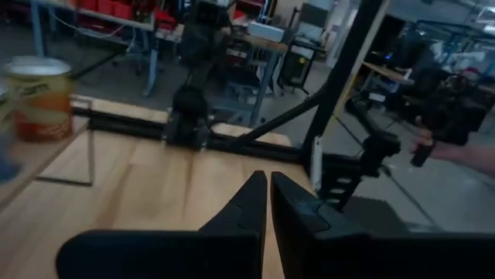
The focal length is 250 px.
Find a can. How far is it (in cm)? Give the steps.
Location: (35, 98)
Edges: (37, 57), (40, 142)
Apparent span = sqrt((40 - 37)^2 + (142 - 57)^2) = 85 px
Physical span: about 11.5 cm
Depth = focal length * physical span / apparent span = 250 * 11.5 / 85 = 33.8 cm
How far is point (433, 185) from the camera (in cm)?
320.0
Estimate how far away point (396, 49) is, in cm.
498.6
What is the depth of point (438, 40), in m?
4.58
